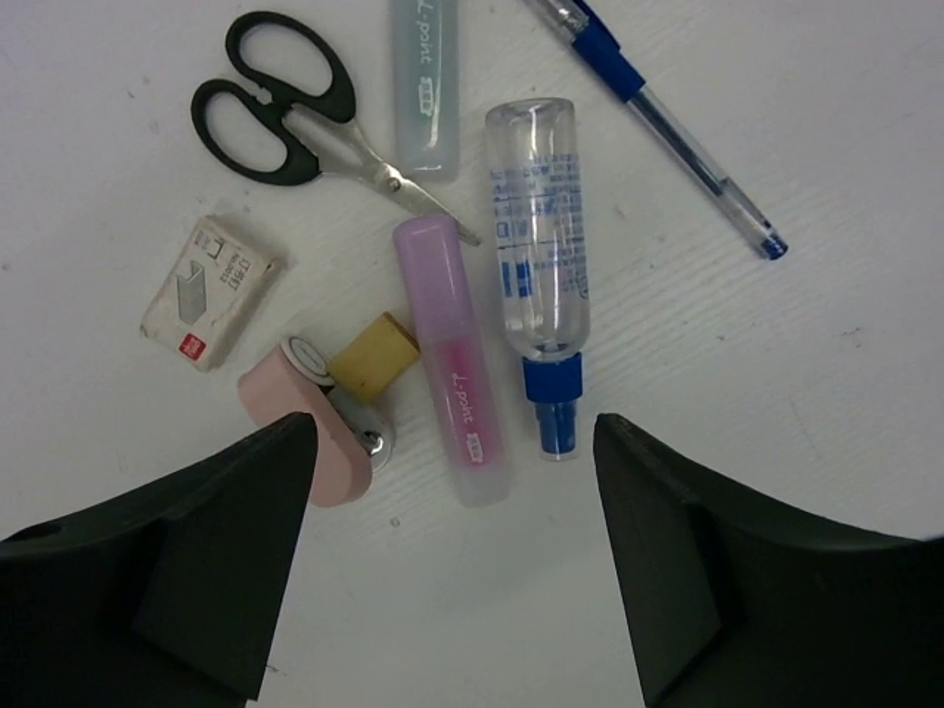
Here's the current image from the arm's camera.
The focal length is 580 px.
<question>Please estimate how far the pink marker lies ahead of the gripper tips along its pointing axis. Roughly is fine.</question>
<answer>6 cm.</answer>
